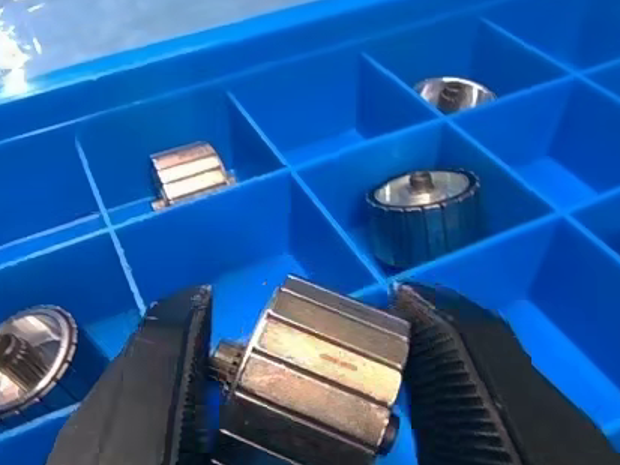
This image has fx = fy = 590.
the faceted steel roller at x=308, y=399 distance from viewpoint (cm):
8.0
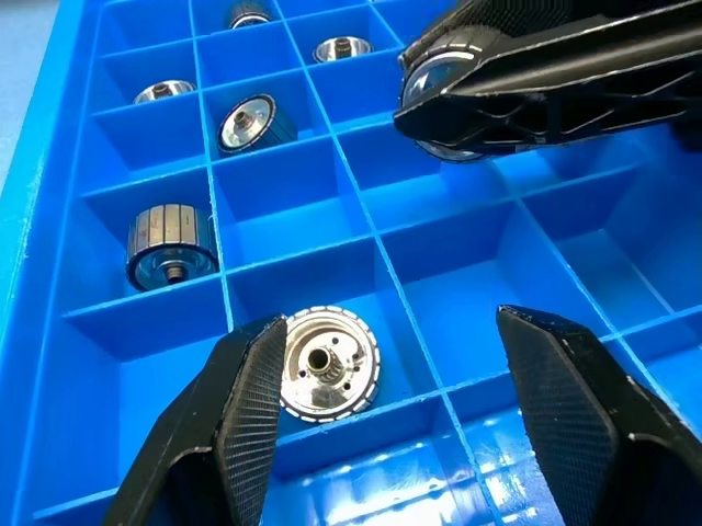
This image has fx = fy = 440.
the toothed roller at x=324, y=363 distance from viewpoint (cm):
13.8
